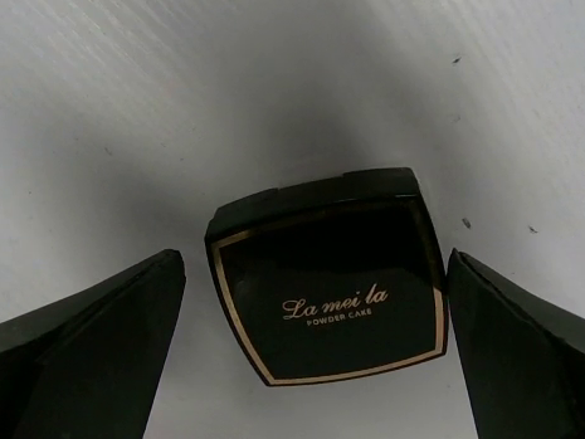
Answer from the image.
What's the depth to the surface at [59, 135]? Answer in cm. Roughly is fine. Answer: ~14 centimetres
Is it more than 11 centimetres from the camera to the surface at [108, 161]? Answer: yes
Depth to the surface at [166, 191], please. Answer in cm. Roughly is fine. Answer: ~15 centimetres
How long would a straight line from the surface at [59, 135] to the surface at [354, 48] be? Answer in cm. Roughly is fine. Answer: ~9 centimetres
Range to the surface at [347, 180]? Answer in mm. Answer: ~140 millimetres
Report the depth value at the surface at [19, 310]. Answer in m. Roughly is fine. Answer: ~0.18 metres
